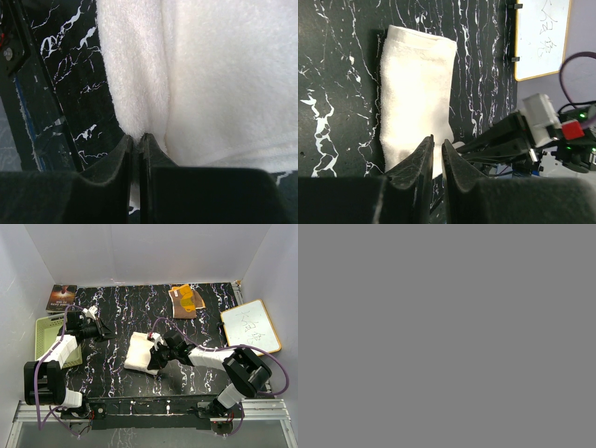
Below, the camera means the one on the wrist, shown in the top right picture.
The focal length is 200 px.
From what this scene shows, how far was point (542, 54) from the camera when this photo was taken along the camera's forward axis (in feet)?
2.21

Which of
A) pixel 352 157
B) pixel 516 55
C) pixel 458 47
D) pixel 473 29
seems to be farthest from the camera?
pixel 516 55

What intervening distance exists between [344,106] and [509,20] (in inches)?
22.77

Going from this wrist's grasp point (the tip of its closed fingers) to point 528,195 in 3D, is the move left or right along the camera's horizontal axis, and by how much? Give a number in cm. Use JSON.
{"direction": "right", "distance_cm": 2.1}

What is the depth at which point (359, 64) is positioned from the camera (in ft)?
0.74

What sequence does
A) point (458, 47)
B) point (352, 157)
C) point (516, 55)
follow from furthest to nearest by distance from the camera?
point (516, 55)
point (458, 47)
point (352, 157)

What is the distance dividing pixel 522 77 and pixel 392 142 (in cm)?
54.9

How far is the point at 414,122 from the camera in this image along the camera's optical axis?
290mm

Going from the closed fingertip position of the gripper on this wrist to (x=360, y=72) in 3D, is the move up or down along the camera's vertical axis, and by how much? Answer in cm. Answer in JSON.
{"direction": "up", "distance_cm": 6.6}

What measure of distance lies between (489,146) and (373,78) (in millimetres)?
206

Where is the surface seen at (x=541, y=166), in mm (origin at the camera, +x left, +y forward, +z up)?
(-259, 555, -150)

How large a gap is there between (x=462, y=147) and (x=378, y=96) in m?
0.16

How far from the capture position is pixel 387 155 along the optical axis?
261mm

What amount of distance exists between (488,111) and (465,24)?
0.852 feet

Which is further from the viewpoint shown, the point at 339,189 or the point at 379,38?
the point at 379,38

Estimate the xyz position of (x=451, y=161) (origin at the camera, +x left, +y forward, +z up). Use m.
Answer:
(-0.002, 0.094, -0.023)

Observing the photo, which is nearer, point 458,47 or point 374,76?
point 374,76

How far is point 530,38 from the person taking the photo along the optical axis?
634mm

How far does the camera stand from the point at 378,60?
0.24 metres

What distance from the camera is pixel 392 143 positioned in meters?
0.26

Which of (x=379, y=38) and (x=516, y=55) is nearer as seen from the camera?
(x=379, y=38)

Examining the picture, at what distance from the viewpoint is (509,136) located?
31.1 centimetres

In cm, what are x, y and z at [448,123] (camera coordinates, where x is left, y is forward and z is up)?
(-0.2, 38.1, -2.2)

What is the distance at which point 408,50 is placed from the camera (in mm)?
252

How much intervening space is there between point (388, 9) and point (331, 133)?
163 mm

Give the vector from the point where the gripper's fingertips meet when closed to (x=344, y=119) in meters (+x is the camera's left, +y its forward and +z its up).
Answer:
(0.106, 0.071, 0.012)

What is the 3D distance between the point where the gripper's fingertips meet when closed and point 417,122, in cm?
15.3
